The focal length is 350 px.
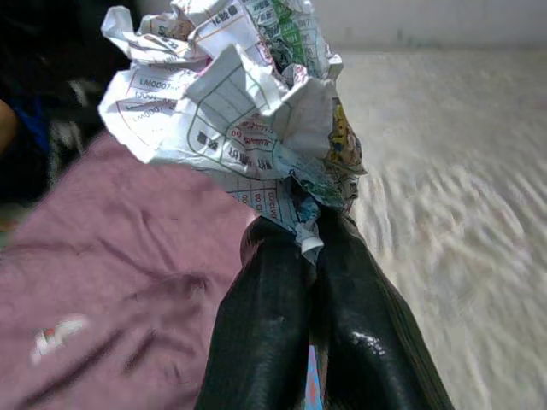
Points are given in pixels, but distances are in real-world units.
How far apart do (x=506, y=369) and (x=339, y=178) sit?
1.417 ft

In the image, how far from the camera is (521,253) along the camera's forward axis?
0.510m

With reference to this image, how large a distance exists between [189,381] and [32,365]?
0.171 m

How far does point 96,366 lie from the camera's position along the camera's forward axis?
1.183ft

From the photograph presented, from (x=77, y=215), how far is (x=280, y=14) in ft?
1.985

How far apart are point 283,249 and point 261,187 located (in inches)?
0.59

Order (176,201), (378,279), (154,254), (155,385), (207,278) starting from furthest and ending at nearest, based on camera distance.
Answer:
(176,201)
(154,254)
(207,278)
(155,385)
(378,279)

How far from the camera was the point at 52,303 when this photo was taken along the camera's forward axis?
0.435 m

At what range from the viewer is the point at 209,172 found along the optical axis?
0.069 m

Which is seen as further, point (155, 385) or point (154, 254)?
point (154, 254)

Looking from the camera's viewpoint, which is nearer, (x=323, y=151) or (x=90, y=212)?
(x=323, y=151)

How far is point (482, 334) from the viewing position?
0.417 m

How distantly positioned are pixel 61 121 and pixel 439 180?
1074 mm

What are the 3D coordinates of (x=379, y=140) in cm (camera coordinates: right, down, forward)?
(23.8, -14.0, 77.1)

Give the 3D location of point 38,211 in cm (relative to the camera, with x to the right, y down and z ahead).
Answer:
(-40.6, 1.4, 60.1)

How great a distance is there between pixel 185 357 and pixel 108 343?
0.088m

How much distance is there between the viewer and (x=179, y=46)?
77mm

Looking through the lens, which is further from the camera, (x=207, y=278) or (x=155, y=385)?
(x=207, y=278)

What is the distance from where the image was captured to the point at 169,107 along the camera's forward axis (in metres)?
0.074

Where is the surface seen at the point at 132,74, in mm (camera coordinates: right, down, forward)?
(-32, -29, 78)

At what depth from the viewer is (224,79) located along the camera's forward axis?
0.064 m

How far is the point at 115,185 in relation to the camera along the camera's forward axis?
0.641m

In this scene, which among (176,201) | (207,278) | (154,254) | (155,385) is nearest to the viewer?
(155,385)
